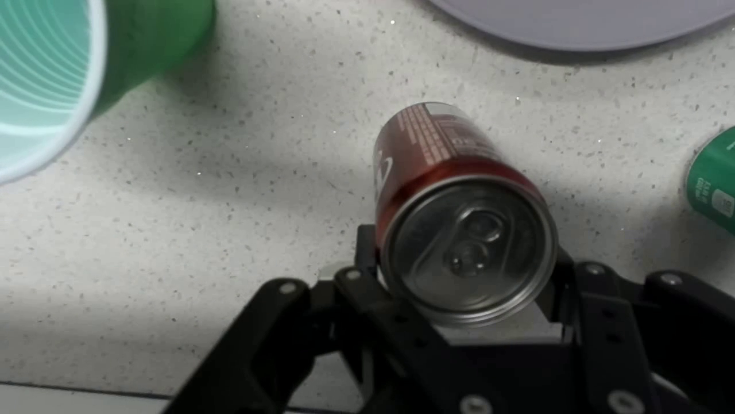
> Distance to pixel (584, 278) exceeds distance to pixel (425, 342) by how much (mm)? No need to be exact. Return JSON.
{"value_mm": 32}
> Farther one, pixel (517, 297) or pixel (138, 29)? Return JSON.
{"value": "pixel (517, 297)"}
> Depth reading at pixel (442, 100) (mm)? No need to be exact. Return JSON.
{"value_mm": 214}
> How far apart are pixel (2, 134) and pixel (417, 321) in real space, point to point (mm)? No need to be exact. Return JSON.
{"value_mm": 131}
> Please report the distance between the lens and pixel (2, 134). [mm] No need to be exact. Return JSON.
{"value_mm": 124}
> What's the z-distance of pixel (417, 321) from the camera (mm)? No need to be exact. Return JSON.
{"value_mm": 96}
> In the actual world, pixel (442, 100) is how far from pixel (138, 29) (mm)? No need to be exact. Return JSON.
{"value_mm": 144}
